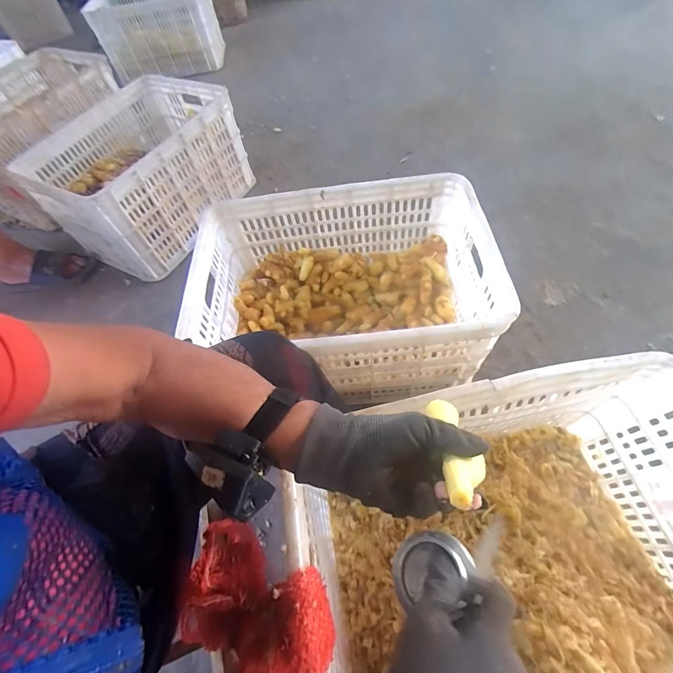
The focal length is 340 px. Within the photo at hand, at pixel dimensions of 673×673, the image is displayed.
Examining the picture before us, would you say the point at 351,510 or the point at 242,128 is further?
the point at 242,128

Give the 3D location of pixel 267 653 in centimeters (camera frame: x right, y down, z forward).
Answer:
(-7.0, 32.1, 34.4)

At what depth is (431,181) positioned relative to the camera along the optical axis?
0.669m

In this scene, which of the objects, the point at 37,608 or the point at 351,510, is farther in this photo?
the point at 351,510

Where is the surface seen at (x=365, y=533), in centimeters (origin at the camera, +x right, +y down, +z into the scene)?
(5.1, 34.1, 58.8)

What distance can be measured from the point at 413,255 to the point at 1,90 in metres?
1.528

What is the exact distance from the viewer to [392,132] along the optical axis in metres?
1.205

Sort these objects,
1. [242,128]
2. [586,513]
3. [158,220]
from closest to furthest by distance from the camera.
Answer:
[586,513], [158,220], [242,128]

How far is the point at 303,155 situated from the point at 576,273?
96.0cm

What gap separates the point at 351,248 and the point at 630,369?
558mm

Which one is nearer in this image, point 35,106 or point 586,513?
point 586,513

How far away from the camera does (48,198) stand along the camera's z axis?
850 mm

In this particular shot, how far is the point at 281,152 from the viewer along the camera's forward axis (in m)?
1.234

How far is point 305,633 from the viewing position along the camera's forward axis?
328 mm

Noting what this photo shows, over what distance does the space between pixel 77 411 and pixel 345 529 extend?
493 millimetres

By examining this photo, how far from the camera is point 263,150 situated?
1.312 m

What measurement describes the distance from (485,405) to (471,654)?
304 mm

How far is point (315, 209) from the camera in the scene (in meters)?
0.698

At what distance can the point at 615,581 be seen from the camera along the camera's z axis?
1.608 ft

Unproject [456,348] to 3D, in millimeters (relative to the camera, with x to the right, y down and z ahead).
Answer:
(198, 20, 560)

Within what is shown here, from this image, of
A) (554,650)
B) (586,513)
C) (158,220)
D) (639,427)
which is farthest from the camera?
(158,220)

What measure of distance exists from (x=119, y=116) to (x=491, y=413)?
51.92 inches

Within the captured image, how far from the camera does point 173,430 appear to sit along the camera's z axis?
0.938 feet
